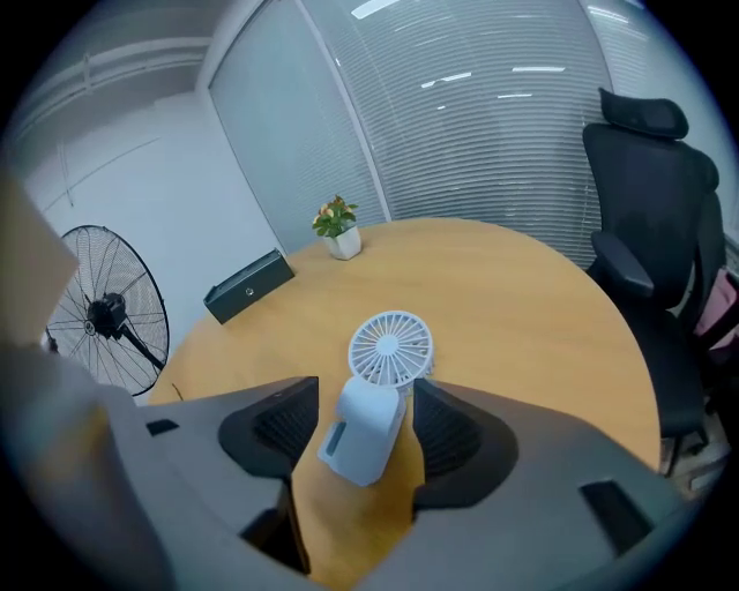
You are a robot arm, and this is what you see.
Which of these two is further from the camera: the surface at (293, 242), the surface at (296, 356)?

the surface at (293, 242)

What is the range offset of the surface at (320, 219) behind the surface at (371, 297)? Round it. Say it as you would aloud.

four inches

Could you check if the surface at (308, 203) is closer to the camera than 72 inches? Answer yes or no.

yes

